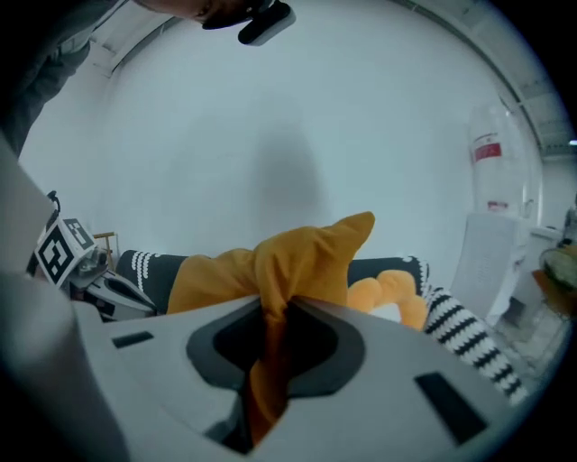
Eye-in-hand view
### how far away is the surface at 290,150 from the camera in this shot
41.6 cm

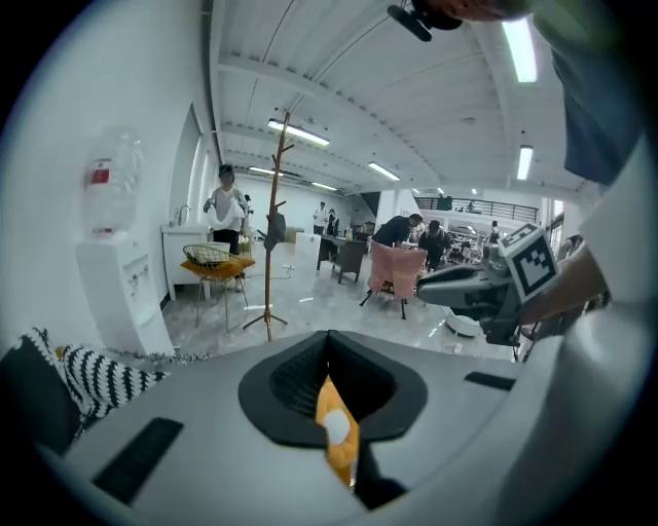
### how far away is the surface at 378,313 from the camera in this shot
182.1 cm

